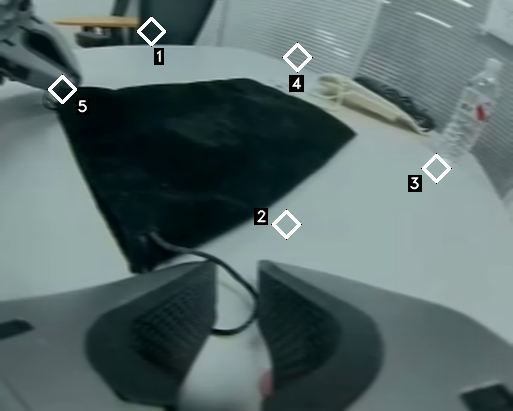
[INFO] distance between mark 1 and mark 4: 87.2 centimetres
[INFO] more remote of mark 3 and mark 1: mark 1
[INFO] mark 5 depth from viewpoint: 16.6 centimetres
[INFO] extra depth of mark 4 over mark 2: 96.9 centimetres
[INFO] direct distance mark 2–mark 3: 35.5 centimetres
